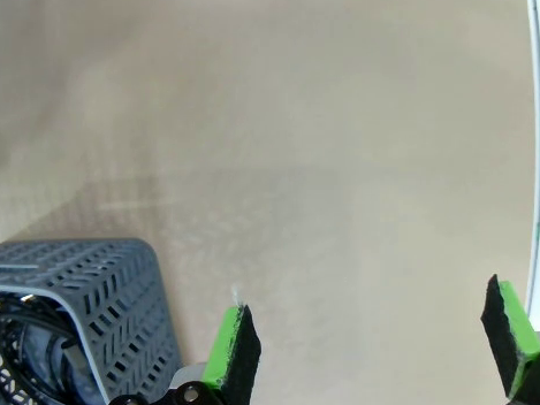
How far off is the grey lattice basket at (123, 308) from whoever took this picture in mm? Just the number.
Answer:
277
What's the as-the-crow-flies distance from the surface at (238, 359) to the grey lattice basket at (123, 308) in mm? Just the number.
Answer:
190
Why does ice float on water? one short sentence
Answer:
Ice is less dense than liquid water because its molecules are spaced further apart.
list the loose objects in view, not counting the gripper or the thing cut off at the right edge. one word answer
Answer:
Basket
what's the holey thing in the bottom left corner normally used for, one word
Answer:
Storage
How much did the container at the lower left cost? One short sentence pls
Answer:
I can't tell its price from the photo.
